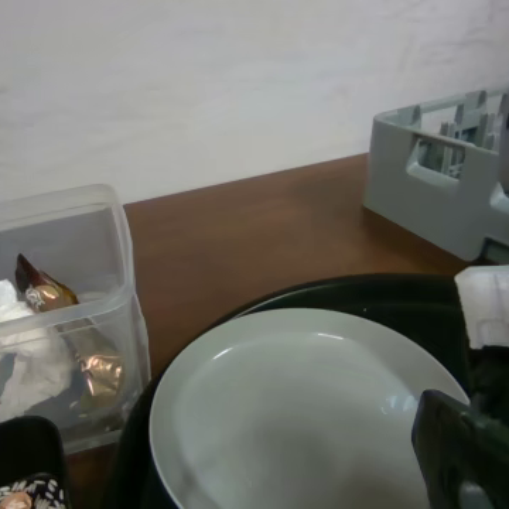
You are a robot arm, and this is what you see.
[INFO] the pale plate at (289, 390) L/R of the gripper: right
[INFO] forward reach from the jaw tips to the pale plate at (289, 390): 0.168 m
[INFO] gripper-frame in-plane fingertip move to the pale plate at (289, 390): 0.064 m to the right; 0.146 m down
